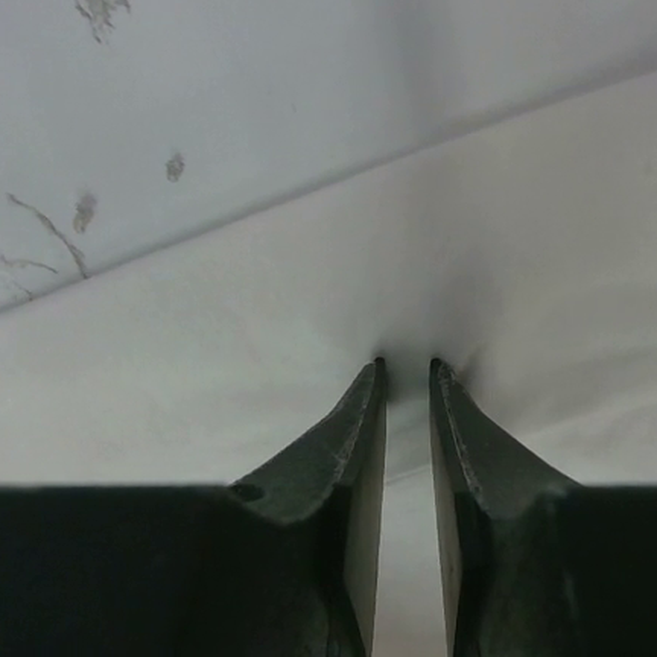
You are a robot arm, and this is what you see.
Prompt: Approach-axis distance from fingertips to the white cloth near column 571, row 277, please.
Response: About 0.015 metres.

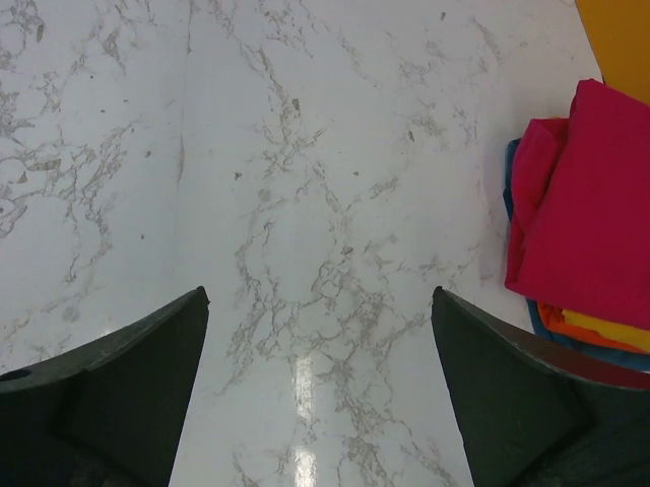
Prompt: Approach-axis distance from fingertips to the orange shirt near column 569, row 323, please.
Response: About 0.100 metres.

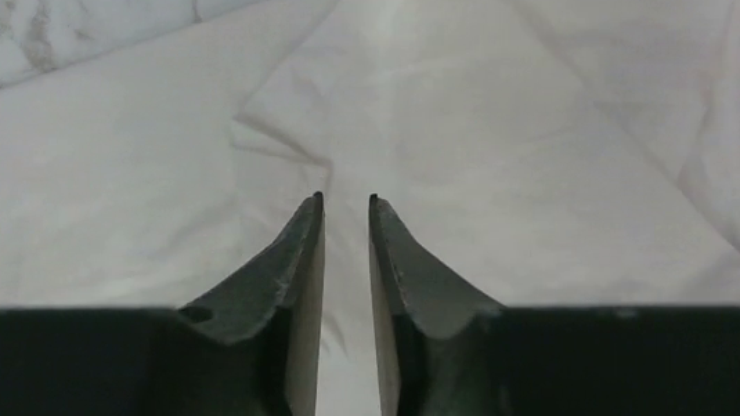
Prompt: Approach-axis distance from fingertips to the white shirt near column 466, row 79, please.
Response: About 0.085 metres.

